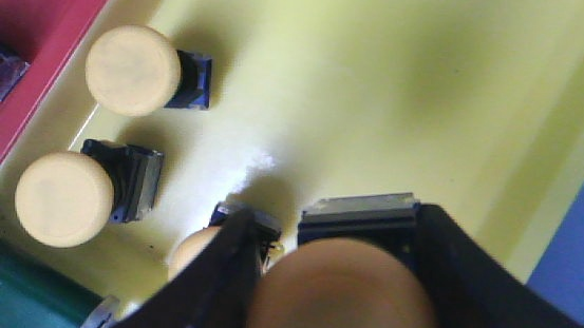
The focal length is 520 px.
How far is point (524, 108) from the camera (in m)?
0.290
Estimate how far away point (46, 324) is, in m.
0.212
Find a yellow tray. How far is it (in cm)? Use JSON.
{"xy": [441, 33], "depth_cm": 29.2}
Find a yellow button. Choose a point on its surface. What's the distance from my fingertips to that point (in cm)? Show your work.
Where the fingertips would meet: at (344, 247), depth ≈ 11.7 cm
Yellow button: at (64, 196), depth ≈ 20.8 cm
Ahead = object depth − fingertip depth = 20.8 − 11.7 = 9.1 cm
Right of the fingertips ≈ -11.1 cm
Down from the fingertips ≈ 0.4 cm
Total distance = √(ahead² + right² + down²) = √(9.1² + (-11.1)² + 0.4²) = 14.4 cm
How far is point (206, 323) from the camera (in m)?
0.073
